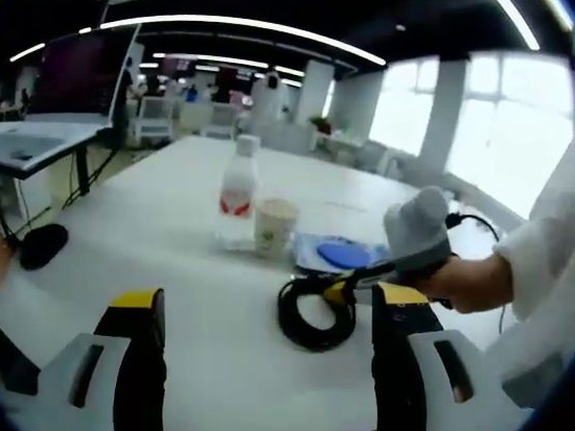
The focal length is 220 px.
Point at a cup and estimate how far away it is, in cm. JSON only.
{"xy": [276, 215], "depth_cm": 34.0}
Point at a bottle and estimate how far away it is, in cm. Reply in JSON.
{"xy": [234, 233], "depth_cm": 33.9}
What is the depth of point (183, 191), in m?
0.507
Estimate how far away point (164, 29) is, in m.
3.784
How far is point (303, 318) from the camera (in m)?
0.245
